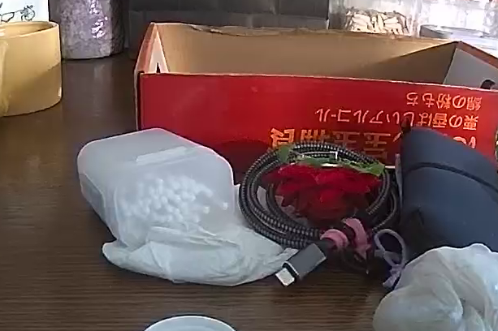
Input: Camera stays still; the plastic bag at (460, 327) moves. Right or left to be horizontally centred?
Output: left
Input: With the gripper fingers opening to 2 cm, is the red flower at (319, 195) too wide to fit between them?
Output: yes
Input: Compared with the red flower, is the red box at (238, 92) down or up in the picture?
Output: up
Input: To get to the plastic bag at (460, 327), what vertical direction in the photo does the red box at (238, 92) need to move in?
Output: down
